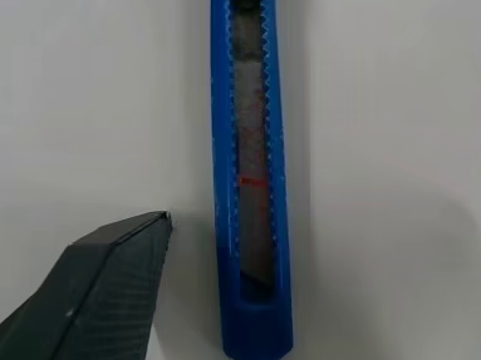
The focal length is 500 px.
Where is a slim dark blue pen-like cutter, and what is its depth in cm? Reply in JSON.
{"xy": [248, 108], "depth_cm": 10.1}
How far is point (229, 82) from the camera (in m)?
0.100
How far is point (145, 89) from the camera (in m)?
0.104
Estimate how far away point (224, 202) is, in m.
0.097
